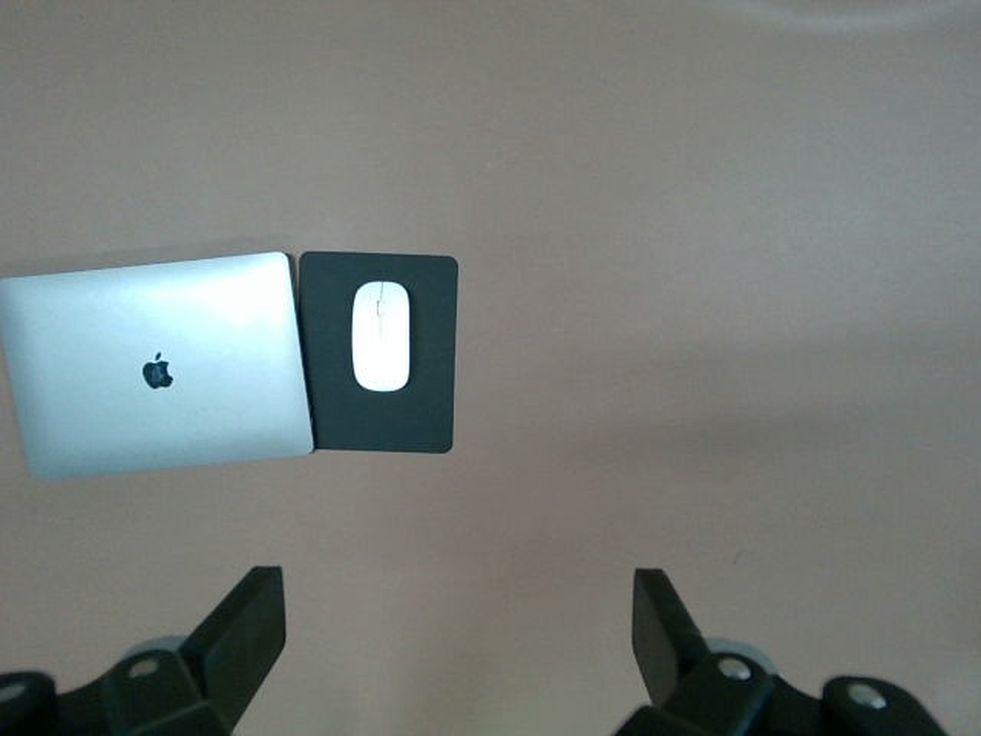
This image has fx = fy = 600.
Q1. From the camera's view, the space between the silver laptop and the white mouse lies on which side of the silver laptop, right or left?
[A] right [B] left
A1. [A]

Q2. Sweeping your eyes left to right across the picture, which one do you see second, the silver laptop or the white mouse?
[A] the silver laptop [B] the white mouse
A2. [B]

